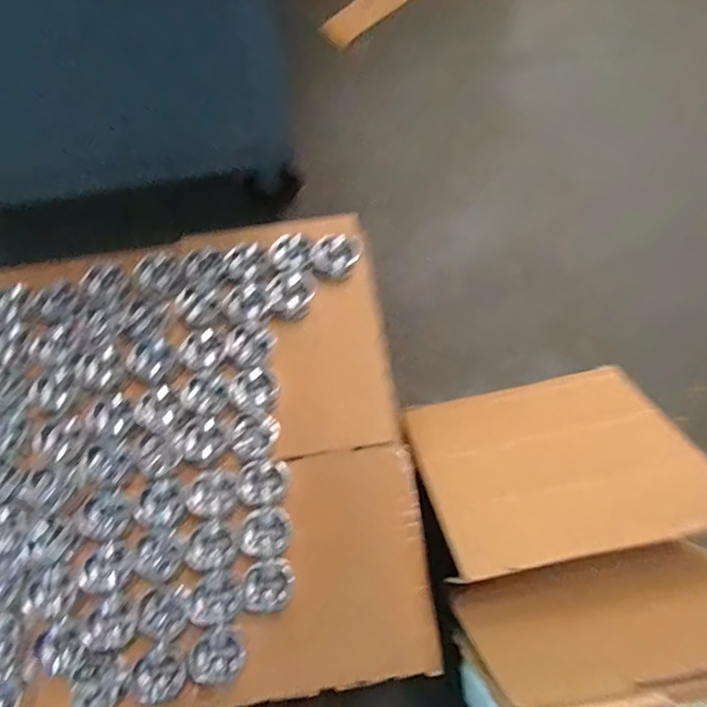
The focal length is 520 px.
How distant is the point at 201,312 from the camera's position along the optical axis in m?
1.011

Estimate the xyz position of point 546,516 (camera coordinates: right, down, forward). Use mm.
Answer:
(317, 268, 853)

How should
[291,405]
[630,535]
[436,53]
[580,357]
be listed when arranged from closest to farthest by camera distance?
[630,535], [291,405], [580,357], [436,53]

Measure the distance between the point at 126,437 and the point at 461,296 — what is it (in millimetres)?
752

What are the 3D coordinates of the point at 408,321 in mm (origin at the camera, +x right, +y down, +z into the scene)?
(125, -73, 1179)

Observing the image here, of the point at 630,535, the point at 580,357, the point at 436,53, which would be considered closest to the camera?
the point at 630,535

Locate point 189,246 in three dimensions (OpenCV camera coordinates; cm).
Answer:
(-33.2, -21.7, 104.6)

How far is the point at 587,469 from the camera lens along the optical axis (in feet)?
3.029

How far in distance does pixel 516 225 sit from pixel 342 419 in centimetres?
61.3

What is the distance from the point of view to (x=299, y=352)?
3.363 ft

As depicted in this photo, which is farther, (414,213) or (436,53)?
(436,53)

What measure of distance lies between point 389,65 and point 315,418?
3.243 ft

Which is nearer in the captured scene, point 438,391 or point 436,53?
point 438,391

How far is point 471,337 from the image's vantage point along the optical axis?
1.170 metres

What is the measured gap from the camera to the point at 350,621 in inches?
35.37

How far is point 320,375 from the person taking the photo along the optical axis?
3.334ft

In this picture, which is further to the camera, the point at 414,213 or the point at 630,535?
the point at 414,213

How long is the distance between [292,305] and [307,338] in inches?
2.77

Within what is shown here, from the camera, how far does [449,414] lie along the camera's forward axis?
1053mm

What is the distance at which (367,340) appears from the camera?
3.344ft

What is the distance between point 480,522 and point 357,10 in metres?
1.323

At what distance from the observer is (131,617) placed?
0.861m

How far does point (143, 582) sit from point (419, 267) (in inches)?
32.62
